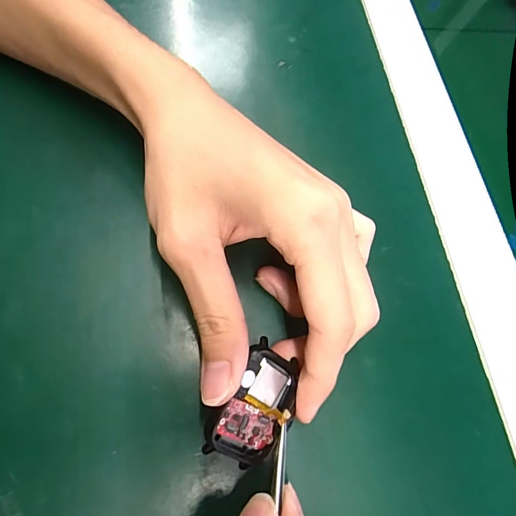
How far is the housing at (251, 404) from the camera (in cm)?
15.7
